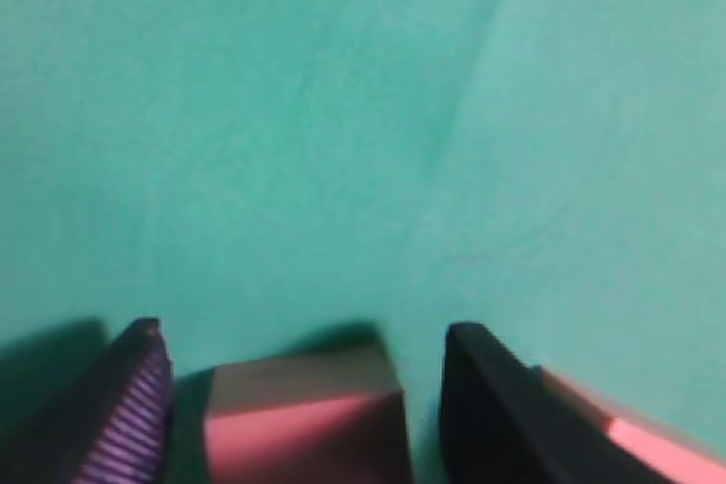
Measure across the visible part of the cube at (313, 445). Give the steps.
True size ~ 3.0 cm
Edges: (207, 456), (407, 437)
Size in pixels = sqrt((407 - 207)**2 + (456 - 437)**2) = 201 px
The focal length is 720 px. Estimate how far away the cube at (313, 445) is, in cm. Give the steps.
Depth = focal length * true size / size in pixels = 720 * 3.0 / 201 = 10.7 cm
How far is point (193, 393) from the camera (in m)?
0.137
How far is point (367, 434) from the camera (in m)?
0.108
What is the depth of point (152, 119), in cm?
13.7
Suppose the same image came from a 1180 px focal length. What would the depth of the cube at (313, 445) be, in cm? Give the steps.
Depth = focal length * true size / size in pixels = 1180 * 3.0 / 201 = 17.6 cm
